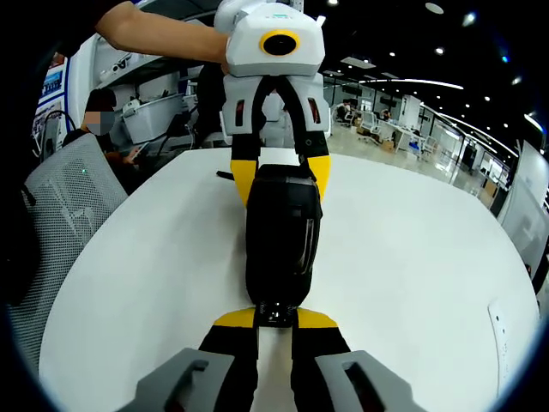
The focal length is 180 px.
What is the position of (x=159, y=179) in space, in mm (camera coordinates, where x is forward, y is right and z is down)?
(305, -237, -80)

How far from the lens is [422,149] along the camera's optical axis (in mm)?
3218

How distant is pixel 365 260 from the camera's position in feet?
0.58

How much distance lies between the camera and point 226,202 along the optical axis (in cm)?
25.0

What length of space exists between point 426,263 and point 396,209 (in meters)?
0.12

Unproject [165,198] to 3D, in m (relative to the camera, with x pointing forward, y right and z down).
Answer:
(0.253, -0.179, -0.034)

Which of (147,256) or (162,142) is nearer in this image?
(147,256)

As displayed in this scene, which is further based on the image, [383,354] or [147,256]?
[147,256]

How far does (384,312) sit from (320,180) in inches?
5.29

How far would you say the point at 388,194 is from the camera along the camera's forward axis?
30.2cm

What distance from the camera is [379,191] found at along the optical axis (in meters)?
0.31

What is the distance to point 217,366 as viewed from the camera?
0.04m

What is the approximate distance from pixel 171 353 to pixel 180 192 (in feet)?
0.79

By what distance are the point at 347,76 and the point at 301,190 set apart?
627.3cm

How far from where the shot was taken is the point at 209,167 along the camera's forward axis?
348mm

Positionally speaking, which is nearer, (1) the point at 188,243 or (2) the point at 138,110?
(1) the point at 188,243

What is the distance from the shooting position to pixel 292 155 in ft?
1.47
